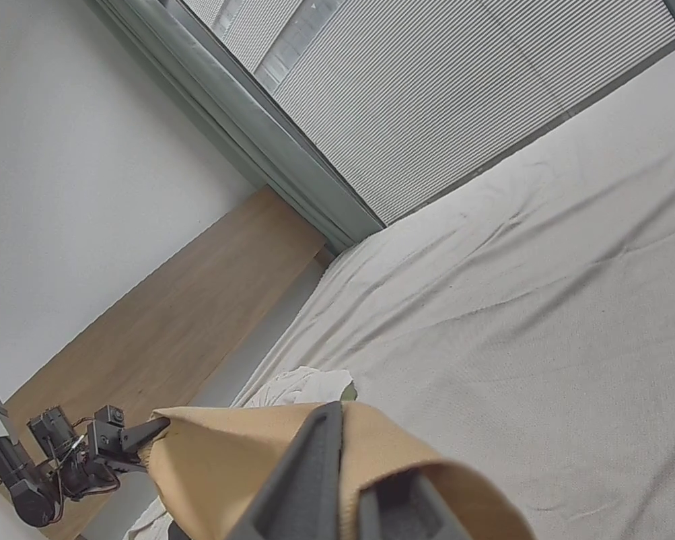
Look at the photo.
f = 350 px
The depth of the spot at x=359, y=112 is 1.26 metres.
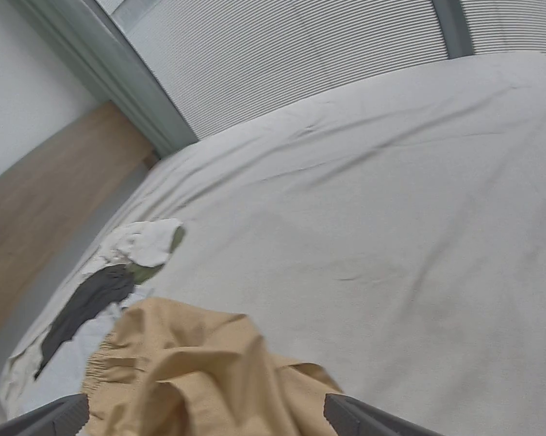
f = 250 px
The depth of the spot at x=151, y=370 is 0.19 metres.
